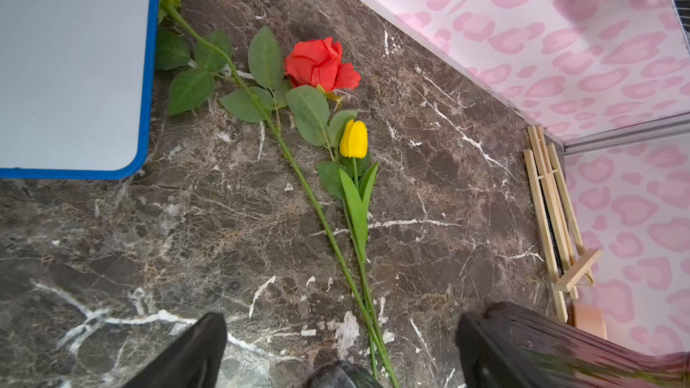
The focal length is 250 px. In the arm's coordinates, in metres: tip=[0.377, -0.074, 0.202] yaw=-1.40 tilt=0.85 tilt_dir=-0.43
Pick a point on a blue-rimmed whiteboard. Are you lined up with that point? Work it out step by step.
Blue-rimmed whiteboard: pixel (64, 65)
Going straight down, the gripper lands at: (238, 270)
Error right in the image ≈ -0.136 m
Error up in the image ≈ 0.146 m
Image right, in the arm's axes = (cos(yaw), sin(yaw)) = (cos(-1.40), sin(-1.40)) = (0.170, -0.985)
Image up, in the arm's axes = (-sin(yaw), cos(yaw)) = (0.985, 0.170)
Move = error right × image right + error up × image up = -0.136 × (0.170, -0.985) + 0.146 × (0.985, 0.170) = (0.121, 0.159) m
New position = tip + move = (0.377, -0.074) + (0.121, 0.159) = (0.498, 0.085) m
Distance to move = √(0.121² + 0.159²) = 0.200 m
Lined up (within 0.02 m)? 0.200 ≥ 0.02, so no
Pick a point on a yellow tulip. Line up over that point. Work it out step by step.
Yellow tulip: pixel (354, 139)
Going straight down, the gripper lands at: (238, 270)
Error right in the image ≈ 0.114 m
Error up in the image ≈ 0.138 m
Image right, in the arm's axes = (cos(yaw), sin(yaw)) = (cos(-1.40), sin(-1.40)) = (0.170, -0.985)
Image up, in the arm's axes = (-sin(yaw), cos(yaw)) = (0.985, 0.170)
Move = error right × image right + error up × image up = 0.114 × (0.170, -0.985) + 0.138 × (0.985, 0.170) = (0.155, -0.089) m
New position = tip + move = (0.377, -0.074) + (0.155, -0.089) = (0.532, -0.163) m
Distance to move = √(0.155² + (-0.089)²) = 0.179 m
Lined up already (within 0.02 m)? 0.179 ≥ 0.02, so no
